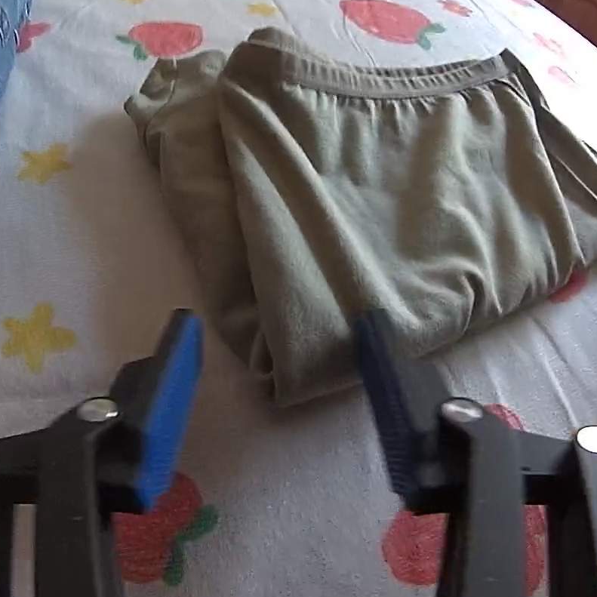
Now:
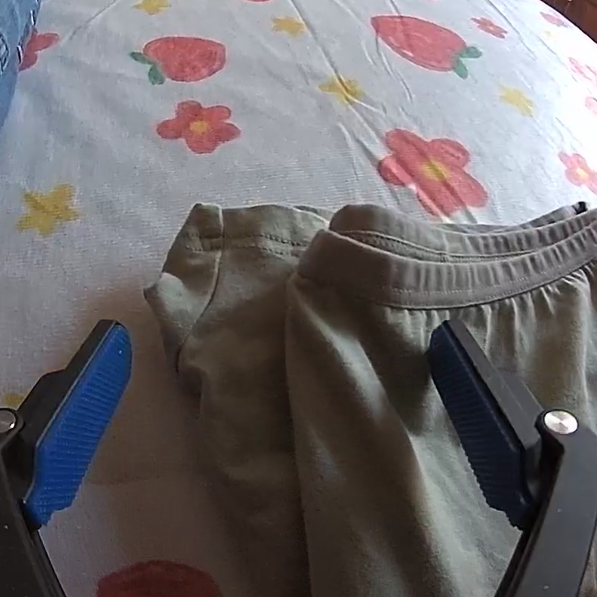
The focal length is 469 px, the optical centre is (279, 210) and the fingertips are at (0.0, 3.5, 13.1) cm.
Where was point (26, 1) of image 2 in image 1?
out of view
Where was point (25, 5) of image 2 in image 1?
out of view
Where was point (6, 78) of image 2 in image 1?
[7, 50]
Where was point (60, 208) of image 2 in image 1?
[55, 162]
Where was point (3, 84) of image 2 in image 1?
[5, 54]
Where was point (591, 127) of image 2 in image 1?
[554, 91]
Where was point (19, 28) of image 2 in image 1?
[17, 9]
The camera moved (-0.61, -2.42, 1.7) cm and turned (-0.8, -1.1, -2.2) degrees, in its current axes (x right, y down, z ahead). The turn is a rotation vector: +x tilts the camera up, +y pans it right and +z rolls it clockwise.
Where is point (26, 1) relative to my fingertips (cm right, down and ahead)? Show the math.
Match in image 1: out of view, so can't triangulate
Depth by eye ≈ 15.6 cm
Right of the camera ≈ -10.2 cm
Down from the camera ≈ -8.5 cm
From the fingertips = (right, down, depth) − fingertips = (-10.2, -8.5, 15.6) − (0.0, 3.5, 13.1) = (-10.2, -12.0, 2.5) cm
Between the fingers? no
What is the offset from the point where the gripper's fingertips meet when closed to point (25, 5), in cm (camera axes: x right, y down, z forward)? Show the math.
Match in image 1: out of view, so can't triangulate
Depth by eye ≈ 15.4 cm
Right of the camera ≈ -10.1 cm
Down from the camera ≈ -8.2 cm
From the fingertips = (right, down, depth) − fingertips = (-10.1, -8.2, 15.4) − (0.0, 3.5, 13.1) = (-10.1, -11.7, 2.3) cm
Between the fingers? no
